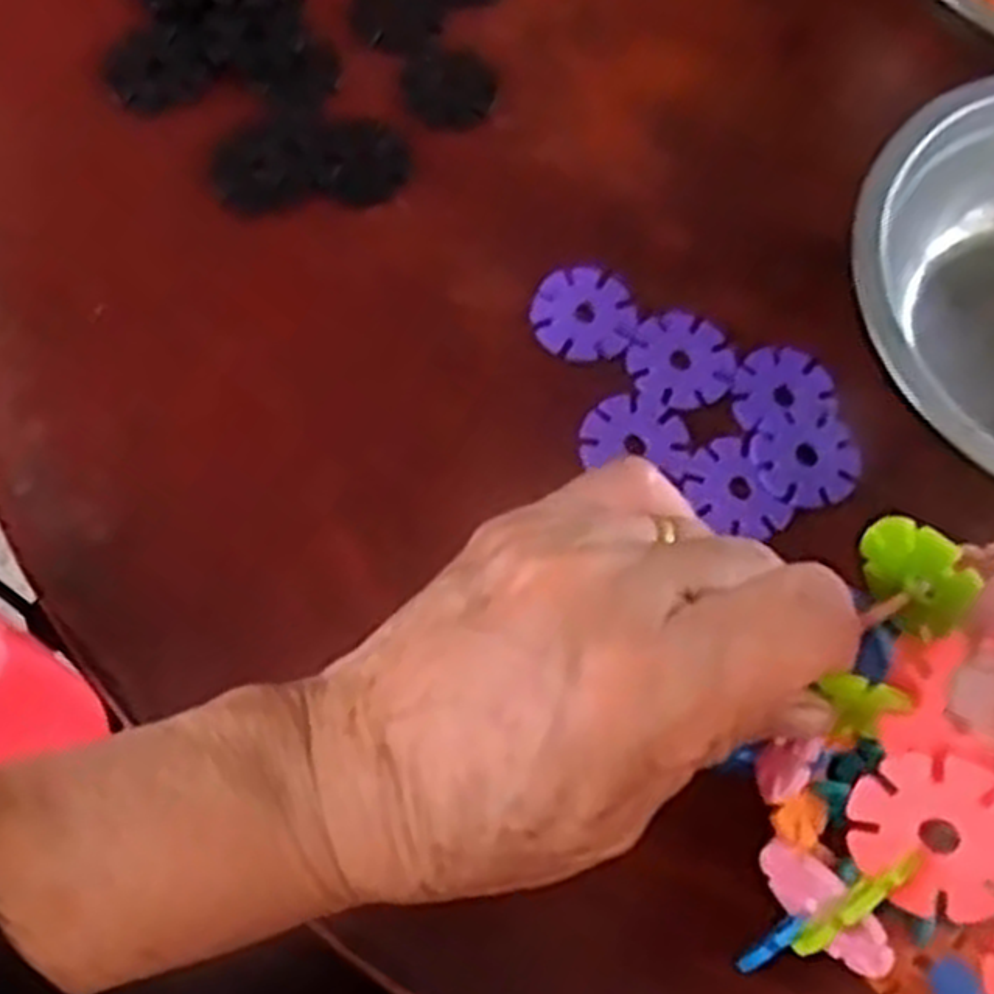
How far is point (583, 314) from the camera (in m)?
0.374
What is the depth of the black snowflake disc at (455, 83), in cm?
41.0
